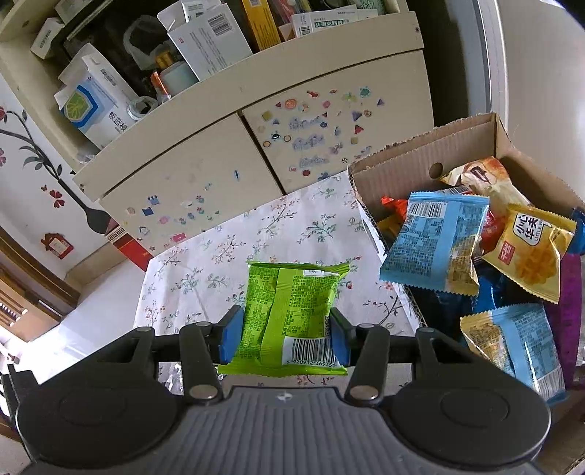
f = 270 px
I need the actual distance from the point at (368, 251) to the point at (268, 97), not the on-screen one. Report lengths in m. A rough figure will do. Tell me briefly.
roughly 0.21 m
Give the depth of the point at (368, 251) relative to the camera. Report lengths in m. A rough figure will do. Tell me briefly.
About 0.27 m from the camera.
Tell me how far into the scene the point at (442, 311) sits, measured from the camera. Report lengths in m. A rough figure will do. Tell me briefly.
The point at (442, 311) sits about 0.16 m away.
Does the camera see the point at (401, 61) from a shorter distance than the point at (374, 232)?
no
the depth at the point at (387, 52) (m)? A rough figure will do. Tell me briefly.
It's roughly 0.26 m from the lens.
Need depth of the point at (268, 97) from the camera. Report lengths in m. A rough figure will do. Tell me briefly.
Roughly 0.29 m.
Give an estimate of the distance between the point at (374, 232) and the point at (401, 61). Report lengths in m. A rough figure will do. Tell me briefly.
The distance is about 0.25 m.
